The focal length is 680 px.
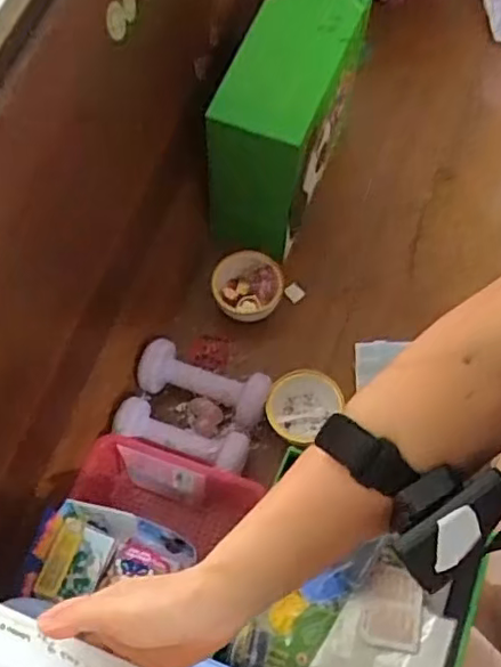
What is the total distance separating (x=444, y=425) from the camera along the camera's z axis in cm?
35.8

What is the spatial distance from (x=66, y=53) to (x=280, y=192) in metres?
0.31

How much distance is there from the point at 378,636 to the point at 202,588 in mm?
488

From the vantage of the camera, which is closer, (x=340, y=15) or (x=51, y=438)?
(x=51, y=438)

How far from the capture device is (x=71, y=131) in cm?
84.8

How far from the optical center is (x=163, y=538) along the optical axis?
2.538 ft

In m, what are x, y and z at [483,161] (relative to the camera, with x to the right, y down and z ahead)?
(0.372, -0.268, 1.146)

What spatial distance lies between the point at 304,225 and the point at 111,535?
562 millimetres

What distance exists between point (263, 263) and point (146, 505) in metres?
0.38

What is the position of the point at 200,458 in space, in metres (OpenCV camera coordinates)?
(-0.064, 0.162, 0.850)

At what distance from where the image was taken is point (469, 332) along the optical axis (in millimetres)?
358

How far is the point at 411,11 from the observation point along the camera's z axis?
1.22 metres

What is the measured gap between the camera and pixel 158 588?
0.38 metres

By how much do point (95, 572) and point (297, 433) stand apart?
32.5cm

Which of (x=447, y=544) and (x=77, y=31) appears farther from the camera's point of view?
(x=77, y=31)

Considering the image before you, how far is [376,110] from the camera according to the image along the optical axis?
3.850 feet

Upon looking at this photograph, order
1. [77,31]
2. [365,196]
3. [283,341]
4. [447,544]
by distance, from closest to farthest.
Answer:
[447,544], [77,31], [283,341], [365,196]

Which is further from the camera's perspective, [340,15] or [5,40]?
[340,15]

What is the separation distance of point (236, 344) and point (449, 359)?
2.100 ft

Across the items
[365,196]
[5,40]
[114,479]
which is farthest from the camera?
[365,196]

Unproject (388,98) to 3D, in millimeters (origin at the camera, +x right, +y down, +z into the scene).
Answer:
(226, -377, 1184)

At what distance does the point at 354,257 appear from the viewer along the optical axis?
3.498 ft

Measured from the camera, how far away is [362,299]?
3.407ft
